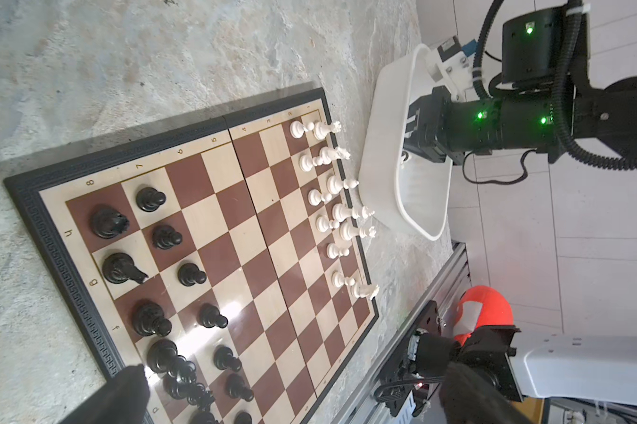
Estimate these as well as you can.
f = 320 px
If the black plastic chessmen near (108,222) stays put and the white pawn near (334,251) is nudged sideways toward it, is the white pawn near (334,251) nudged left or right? Left.
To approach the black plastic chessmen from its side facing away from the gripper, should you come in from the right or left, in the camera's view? Left.
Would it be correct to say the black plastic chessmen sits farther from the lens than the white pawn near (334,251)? No.
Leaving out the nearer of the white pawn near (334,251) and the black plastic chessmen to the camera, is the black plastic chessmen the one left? No.
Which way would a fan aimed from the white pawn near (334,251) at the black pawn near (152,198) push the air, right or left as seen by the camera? Left.
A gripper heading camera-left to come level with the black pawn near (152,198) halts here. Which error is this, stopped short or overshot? Stopped short.
